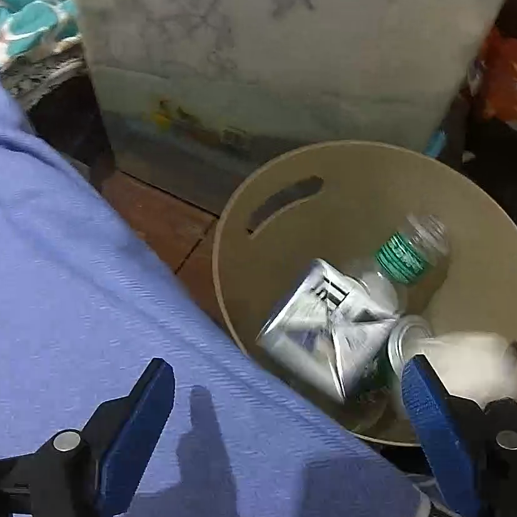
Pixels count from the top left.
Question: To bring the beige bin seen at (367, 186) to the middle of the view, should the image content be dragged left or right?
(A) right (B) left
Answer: B

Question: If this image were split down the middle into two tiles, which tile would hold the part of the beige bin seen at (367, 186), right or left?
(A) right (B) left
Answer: A

